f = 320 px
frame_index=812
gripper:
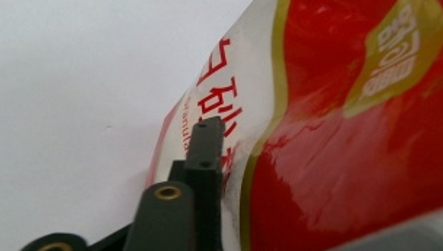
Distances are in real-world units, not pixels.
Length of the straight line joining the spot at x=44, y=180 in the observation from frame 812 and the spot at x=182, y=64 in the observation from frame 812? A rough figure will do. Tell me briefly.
About 14 cm apart.
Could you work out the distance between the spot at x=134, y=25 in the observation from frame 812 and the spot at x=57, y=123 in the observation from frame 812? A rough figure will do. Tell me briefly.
Just about 11 cm.
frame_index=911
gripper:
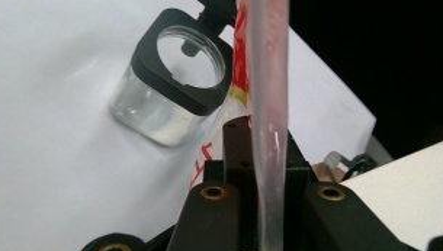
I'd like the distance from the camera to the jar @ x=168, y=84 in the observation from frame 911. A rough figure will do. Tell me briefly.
Roughly 22 cm.
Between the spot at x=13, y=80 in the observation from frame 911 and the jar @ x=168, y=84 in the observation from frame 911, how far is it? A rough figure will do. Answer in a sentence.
It's about 13 cm.
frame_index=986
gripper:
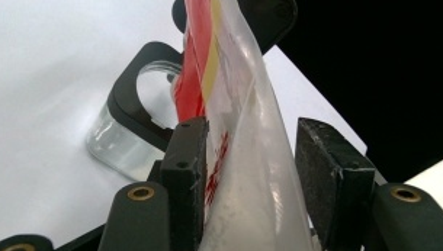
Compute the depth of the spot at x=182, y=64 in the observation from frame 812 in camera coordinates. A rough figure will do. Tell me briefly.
26 cm or so.
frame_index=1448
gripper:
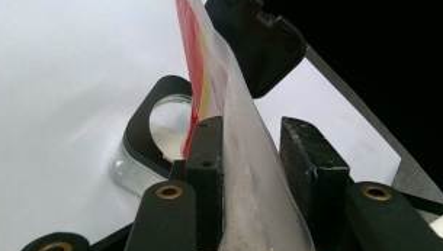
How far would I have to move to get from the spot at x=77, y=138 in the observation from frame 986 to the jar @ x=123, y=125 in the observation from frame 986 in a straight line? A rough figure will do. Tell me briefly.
roughly 8 cm
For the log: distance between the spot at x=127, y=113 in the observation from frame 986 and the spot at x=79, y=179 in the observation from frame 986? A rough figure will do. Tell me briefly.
About 8 cm apart.
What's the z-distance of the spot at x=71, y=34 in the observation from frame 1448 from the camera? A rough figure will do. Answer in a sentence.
It's 31 cm away.
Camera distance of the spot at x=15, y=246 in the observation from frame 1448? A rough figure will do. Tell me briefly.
About 22 cm.
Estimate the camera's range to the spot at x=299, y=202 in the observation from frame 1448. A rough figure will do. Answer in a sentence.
The depth is 9 cm.
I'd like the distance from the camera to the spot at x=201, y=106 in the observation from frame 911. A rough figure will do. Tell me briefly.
Roughly 23 cm from the viewpoint.
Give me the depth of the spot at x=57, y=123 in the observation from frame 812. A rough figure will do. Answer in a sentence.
It's about 20 cm away.
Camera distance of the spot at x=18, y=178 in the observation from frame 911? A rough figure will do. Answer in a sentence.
It's roughly 22 cm from the lens.
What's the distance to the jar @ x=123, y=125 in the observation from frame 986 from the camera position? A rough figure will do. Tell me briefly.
Roughly 20 cm.
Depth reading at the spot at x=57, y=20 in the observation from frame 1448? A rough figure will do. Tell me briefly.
Close to 31 cm.
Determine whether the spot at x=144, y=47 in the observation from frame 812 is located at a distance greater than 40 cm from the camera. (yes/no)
No
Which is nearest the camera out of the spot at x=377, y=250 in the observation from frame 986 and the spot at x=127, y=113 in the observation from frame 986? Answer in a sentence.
Pretty sure it's the spot at x=377, y=250 in the observation from frame 986.
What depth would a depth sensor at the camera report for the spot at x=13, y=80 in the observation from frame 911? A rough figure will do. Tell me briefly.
Maybe 24 cm.
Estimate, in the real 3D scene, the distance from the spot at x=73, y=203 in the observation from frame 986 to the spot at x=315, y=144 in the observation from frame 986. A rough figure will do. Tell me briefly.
20 cm or so.
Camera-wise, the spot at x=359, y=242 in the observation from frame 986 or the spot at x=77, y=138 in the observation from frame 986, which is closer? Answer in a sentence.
The closer one is the spot at x=359, y=242 in the observation from frame 986.
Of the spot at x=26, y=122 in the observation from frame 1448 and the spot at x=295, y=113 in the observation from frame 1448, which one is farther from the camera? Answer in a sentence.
The spot at x=295, y=113 in the observation from frame 1448, it's more distant.
